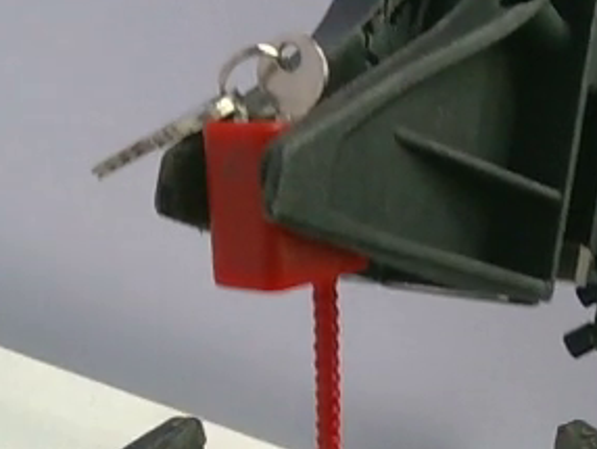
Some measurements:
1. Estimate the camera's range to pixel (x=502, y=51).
roughly 18.1 cm
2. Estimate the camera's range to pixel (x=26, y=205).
roughly 60.5 cm
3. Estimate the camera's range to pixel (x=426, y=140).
roughly 15.9 cm
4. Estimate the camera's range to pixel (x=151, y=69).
roughly 56.6 cm
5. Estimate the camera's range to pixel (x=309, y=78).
roughly 17.3 cm
